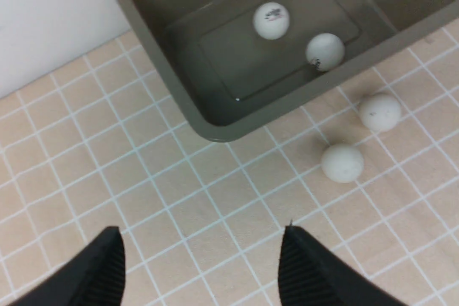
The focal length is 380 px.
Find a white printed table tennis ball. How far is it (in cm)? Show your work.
Location: (343, 162)
Endpoints: (342, 143), (342, 182)
Span in the image = 182 − 143 = 39 px
True span ≈ 3.9 cm
Distance = focal length × true span / span in the image = 380 × 3.9 / 39 = 38.0 cm
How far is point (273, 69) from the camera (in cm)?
45.1
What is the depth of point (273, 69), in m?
0.451
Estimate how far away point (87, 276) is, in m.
0.086
